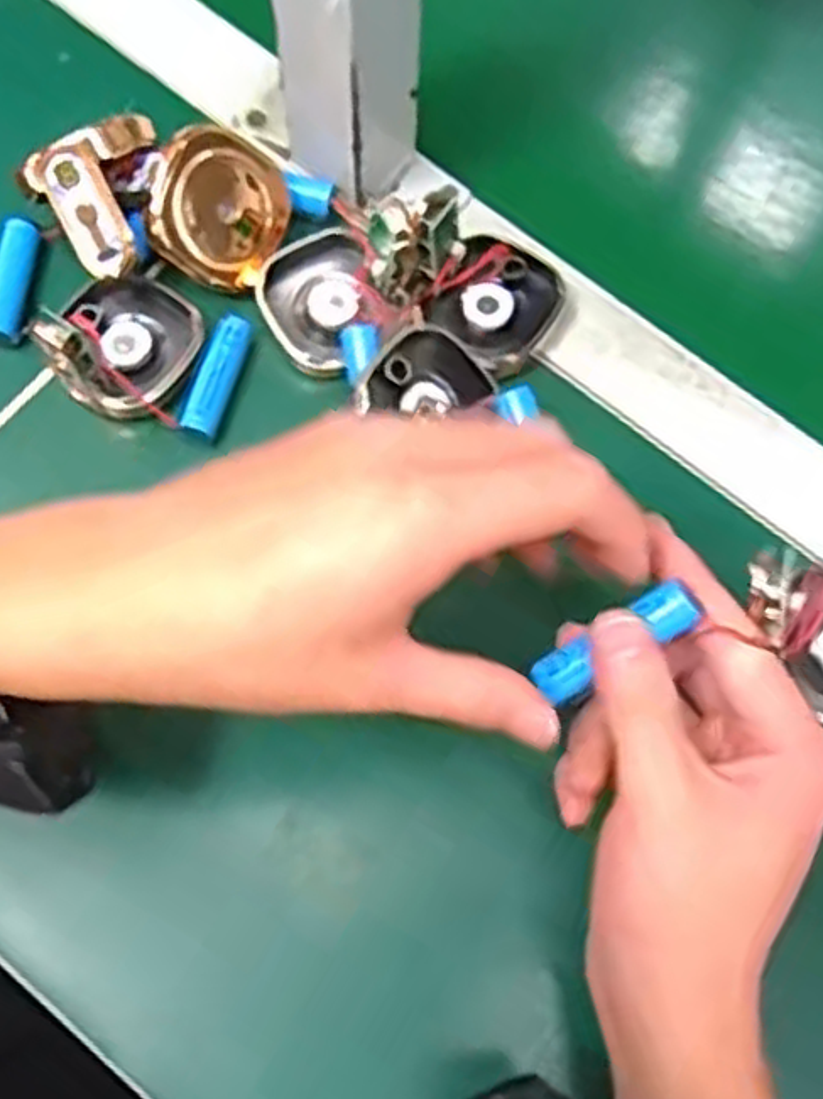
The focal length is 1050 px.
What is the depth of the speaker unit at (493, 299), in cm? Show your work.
Edges: (541, 259), (475, 361)
Real size ≈ 4.8 cm
Apparent size = √((541 - 475)² + (361 - 259)²) = 121 px
Distance = focal length · real size / apparent size = 1050 · 4.8 / 121 = 41.7 cm
